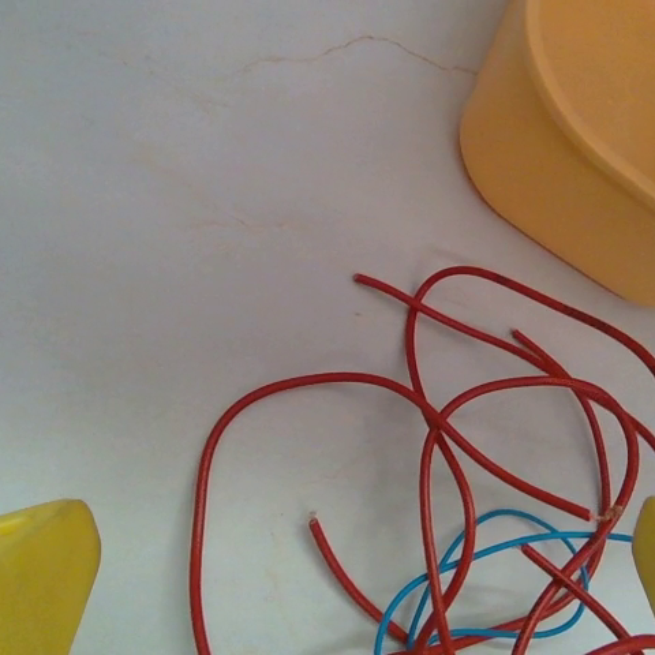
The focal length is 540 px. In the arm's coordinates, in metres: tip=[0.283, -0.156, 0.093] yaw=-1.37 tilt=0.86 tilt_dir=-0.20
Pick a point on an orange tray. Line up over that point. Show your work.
Orange tray: pixel (628, 137)
Spot straight below the gripper: (257, 518)
Error right in the image ≈ 0.184 m
Error up in the image ≈ 0.184 m
Image right, in the arm's axes = (cos(yaw), sin(yaw)) = (cos(-1.37), sin(-1.37)) = (0.199, -0.980)
Image up, in the arm's axes = (-sin(yaw), cos(yaw)) = (0.980, 0.199)
Move = error right × image right + error up × image up = 0.184 × (0.199, -0.980) + 0.184 × (0.980, 0.199) = (0.217, -0.144) m
Target = tip + move = (0.283, -0.156) + (0.217, -0.144) = (0.500, -0.300) m
Distance to move = √(0.217² + (-0.144)²) = 0.260 m
Already lined up (within 0.02 m)? 0.260 ≥ 0.02, so no
